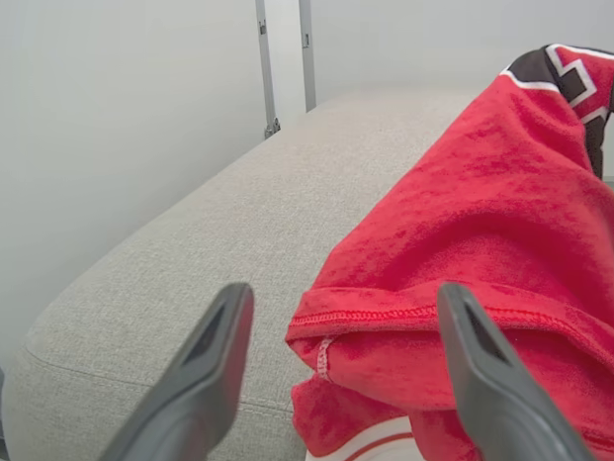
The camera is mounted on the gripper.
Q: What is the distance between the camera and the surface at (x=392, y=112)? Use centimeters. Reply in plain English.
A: The surface at (x=392, y=112) has a depth from the camera of 85.2 centimeters.
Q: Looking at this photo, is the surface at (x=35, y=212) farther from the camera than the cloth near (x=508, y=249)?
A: yes
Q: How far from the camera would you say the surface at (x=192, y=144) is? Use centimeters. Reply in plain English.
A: Seen from the camera, the surface at (x=192, y=144) lies at a depth of 111.3 centimeters.
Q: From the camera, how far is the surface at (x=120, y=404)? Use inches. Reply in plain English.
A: Seen from the camera, the surface at (x=120, y=404) lies at a depth of 13.6 inches.
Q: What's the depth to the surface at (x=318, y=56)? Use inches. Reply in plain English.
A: Relative to the camera, the surface at (x=318, y=56) sits at a depth of 57.5 inches.
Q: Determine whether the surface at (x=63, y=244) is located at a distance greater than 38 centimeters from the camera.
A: yes
